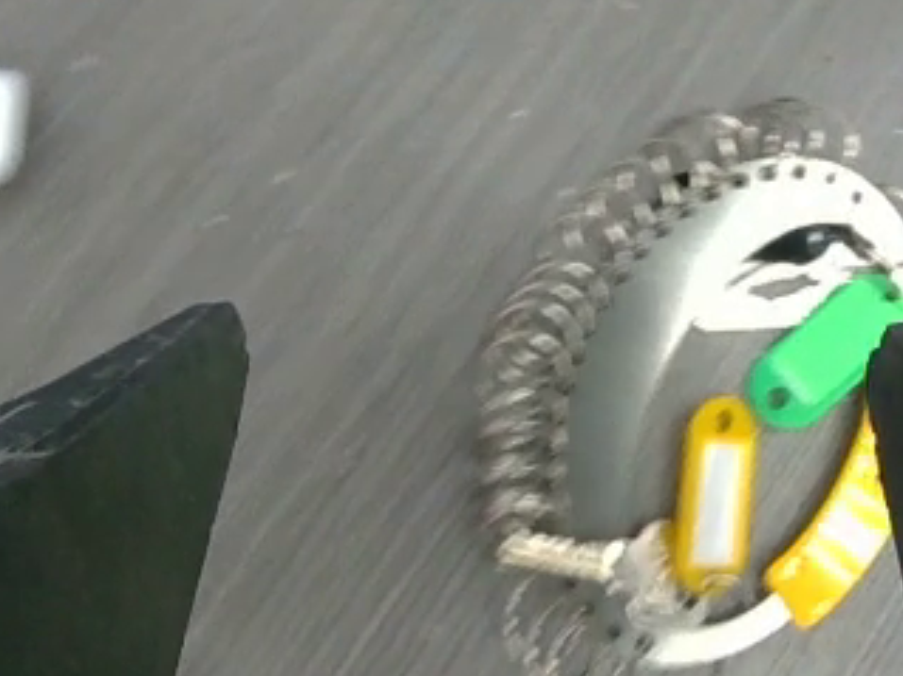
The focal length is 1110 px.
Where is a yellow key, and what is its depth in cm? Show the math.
Pixel: (711, 538)
Edge pixels: (707, 593), (721, 398)
Span in pixels = sqrt((721 - 707)^2 + (593 - 398)^2) = 196 px
Physical span ≈ 4.7 cm
Distance from the camera = focal length * physical span / span in pixels = 1110 * 4.7 / 196 = 26.6 cm
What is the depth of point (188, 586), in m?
0.129
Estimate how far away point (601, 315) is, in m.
0.288
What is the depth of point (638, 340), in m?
0.287
